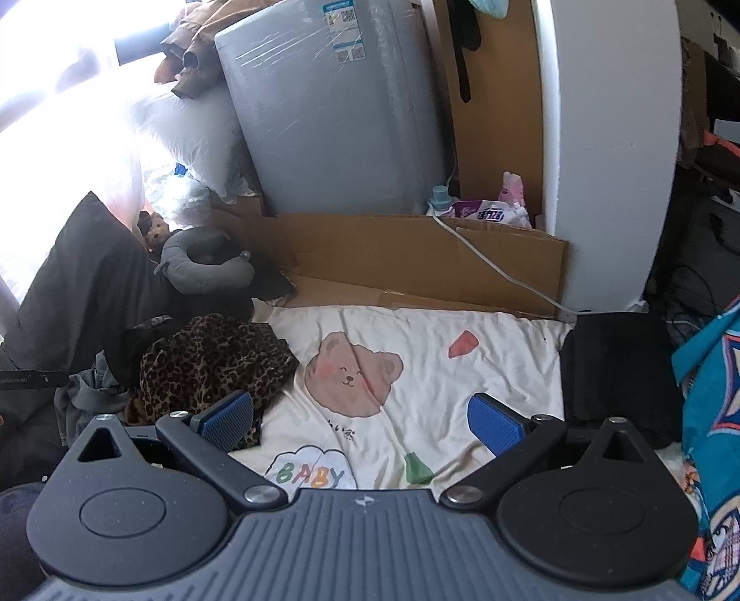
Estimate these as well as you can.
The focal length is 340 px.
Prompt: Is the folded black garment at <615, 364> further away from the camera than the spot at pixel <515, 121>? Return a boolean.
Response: False

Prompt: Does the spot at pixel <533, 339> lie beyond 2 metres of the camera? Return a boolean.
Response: False

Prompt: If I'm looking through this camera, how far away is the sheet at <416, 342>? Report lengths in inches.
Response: Estimated at 29.9 inches.

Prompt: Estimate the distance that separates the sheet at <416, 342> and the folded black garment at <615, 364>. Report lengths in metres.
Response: Around 0.435 metres.

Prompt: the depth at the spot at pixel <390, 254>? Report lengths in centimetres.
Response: Close to 84.7 centimetres.

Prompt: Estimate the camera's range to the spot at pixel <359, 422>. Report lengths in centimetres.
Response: Roughly 64.2 centimetres from the viewpoint.

